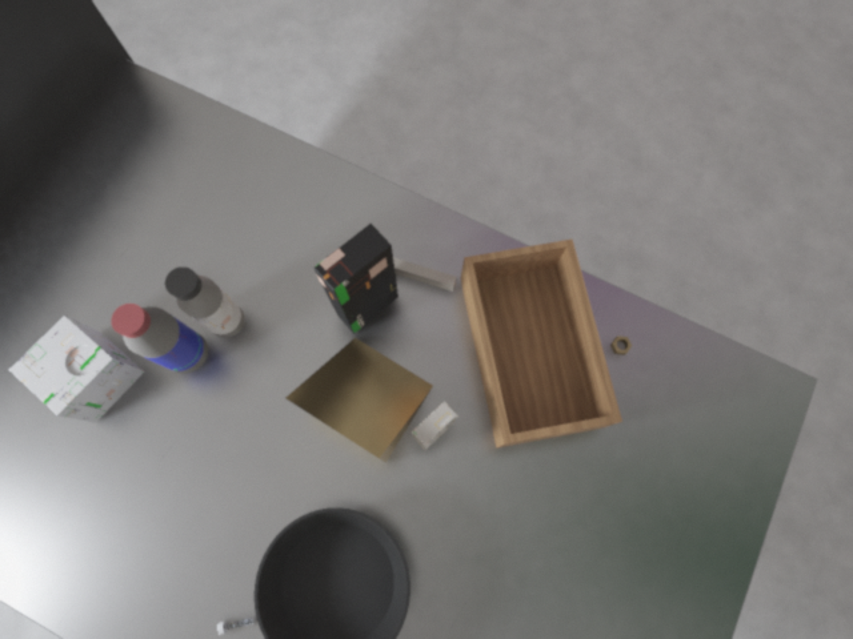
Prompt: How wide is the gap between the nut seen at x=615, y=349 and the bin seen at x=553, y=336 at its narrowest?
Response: Approximately 1.3 inches

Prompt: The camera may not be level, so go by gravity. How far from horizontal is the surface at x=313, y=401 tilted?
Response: Approximately 45°

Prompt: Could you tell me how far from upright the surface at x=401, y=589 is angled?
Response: Approximately 23°

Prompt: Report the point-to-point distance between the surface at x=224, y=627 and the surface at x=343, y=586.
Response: Approximately 4.8 inches

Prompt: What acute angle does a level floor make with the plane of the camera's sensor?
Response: Approximately 16°

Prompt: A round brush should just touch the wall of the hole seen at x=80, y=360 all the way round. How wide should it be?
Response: Approximately 1.3 inches

